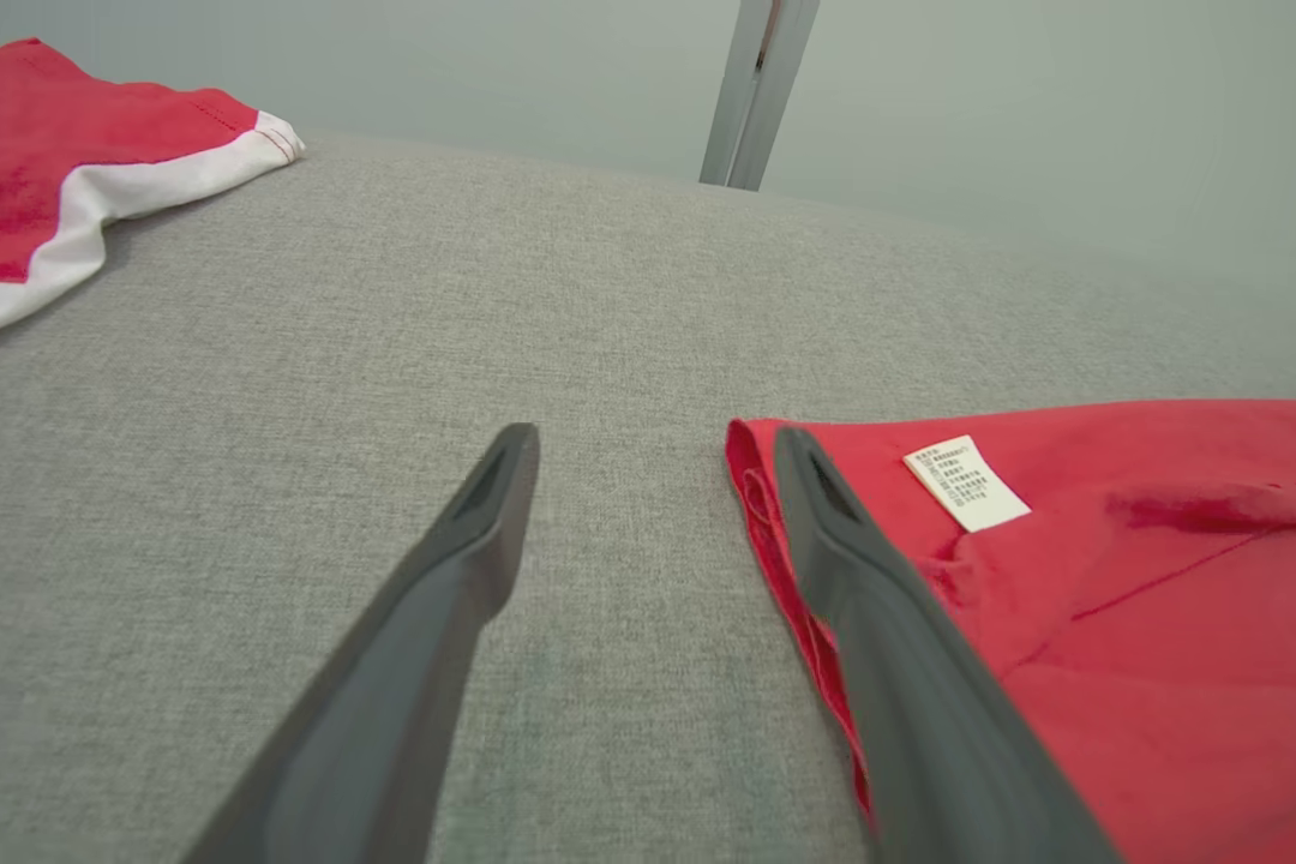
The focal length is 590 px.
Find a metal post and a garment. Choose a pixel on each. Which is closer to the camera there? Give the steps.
Metal post: pixel (757, 83), depth ≈ 62.7 cm
Garment: pixel (1129, 600), depth ≈ 17.5 cm
Depths: 17.5 < 62.7
Answer: garment
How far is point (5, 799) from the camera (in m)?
0.105
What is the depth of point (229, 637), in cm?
13.2
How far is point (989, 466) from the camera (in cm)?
19.1
